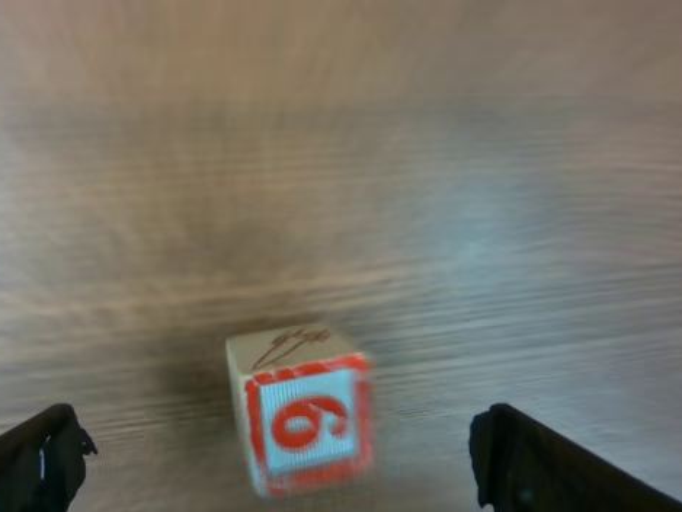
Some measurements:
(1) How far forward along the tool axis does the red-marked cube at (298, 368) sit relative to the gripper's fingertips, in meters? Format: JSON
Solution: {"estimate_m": 0.017}
